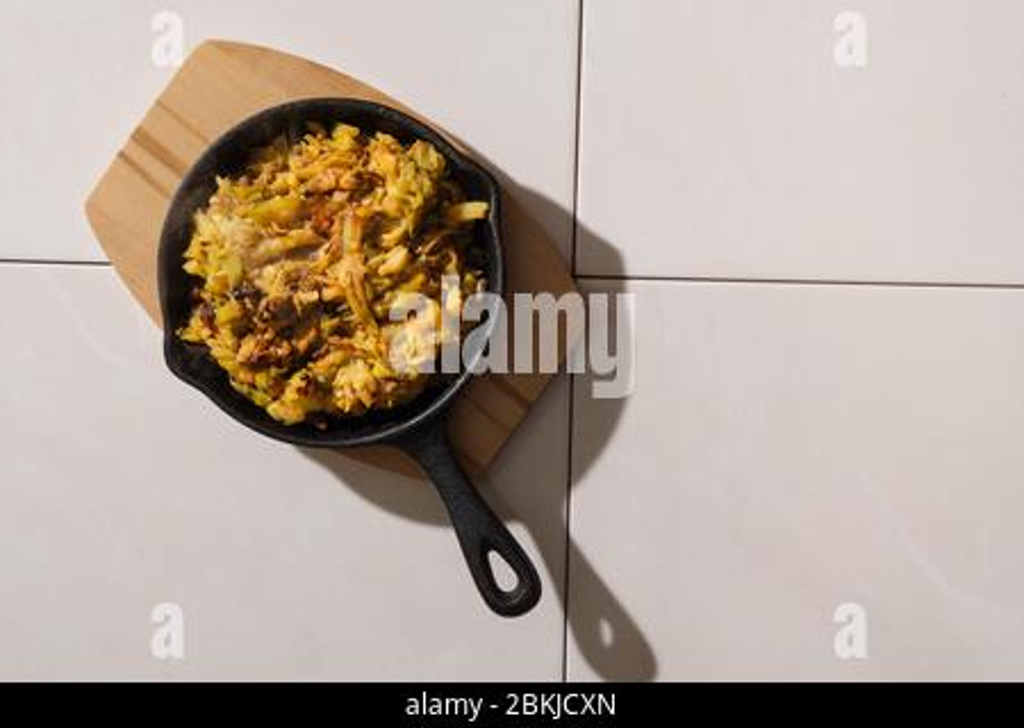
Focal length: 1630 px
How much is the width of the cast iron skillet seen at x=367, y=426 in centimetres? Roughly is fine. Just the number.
15
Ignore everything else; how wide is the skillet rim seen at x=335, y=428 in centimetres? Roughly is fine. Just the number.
16
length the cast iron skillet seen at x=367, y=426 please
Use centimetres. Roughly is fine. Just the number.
27
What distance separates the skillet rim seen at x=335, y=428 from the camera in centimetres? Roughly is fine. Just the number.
78
